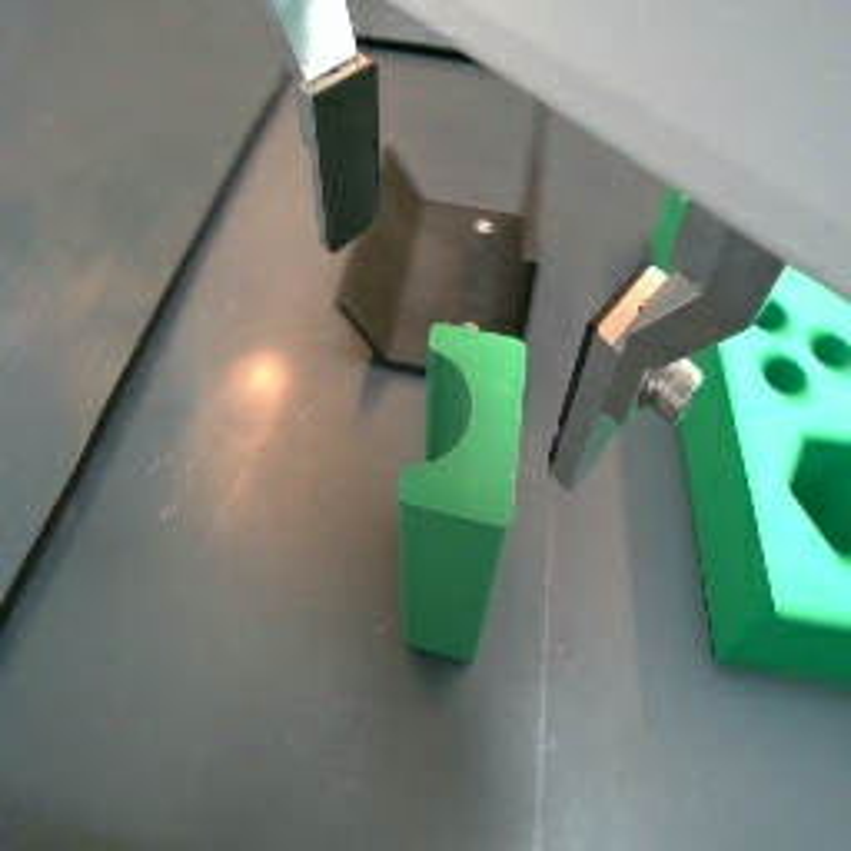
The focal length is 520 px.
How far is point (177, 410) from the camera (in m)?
0.300
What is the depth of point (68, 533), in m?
0.265
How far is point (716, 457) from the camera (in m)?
0.253
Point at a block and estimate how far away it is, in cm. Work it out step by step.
Location: (457, 510)
Opposite edges: (400, 481), (514, 504)
Apparent size = sqrt((514 - 400)^2 + (504 - 481)^2) = 116 px
True size: about 3.6 cm
Depth = focal length * true size / apparent size = 520 * 3.6 / 116 = 16.1 cm
